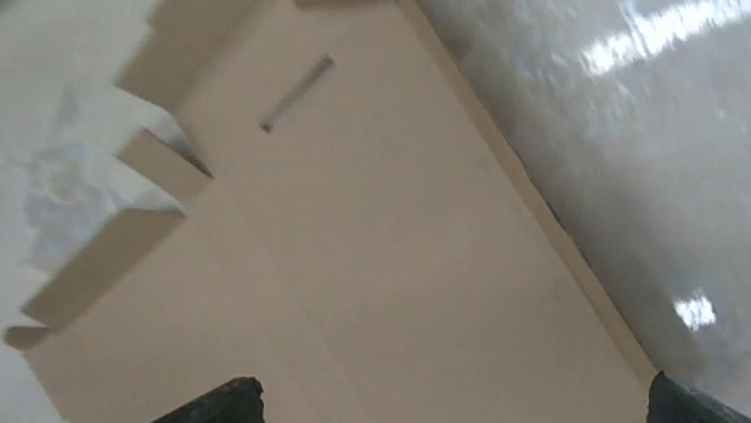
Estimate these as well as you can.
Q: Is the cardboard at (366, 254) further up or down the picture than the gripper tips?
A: up
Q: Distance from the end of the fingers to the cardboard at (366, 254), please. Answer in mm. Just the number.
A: 166
